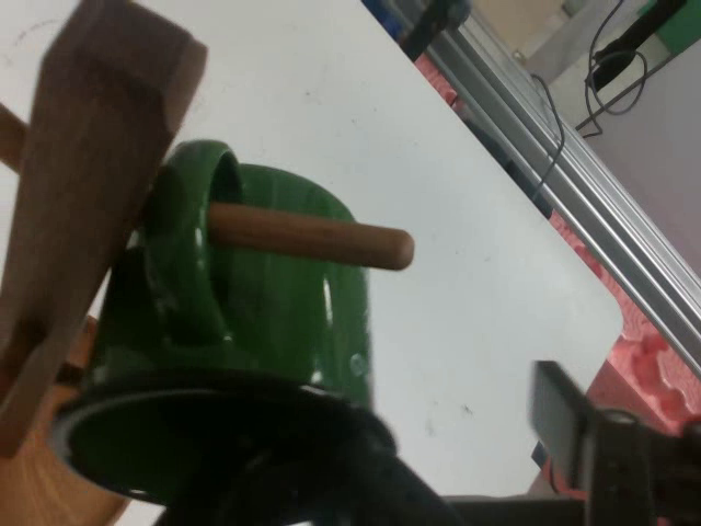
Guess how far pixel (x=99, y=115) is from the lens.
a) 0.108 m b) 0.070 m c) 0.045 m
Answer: a
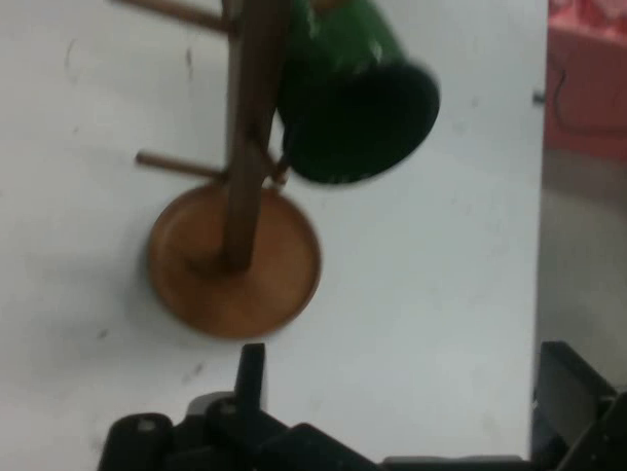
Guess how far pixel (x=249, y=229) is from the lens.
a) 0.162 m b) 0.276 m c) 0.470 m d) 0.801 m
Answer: c
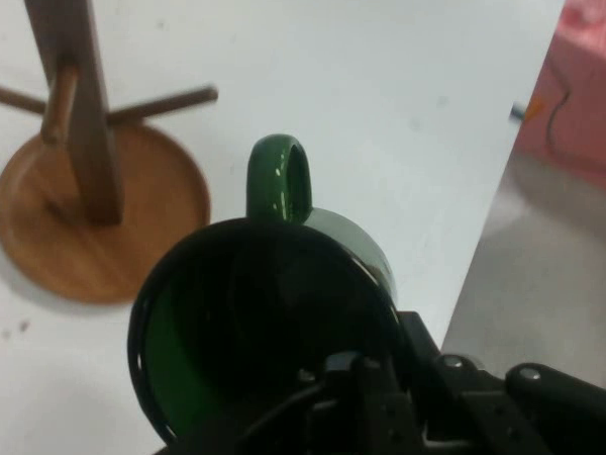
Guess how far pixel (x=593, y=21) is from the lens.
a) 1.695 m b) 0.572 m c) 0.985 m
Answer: c
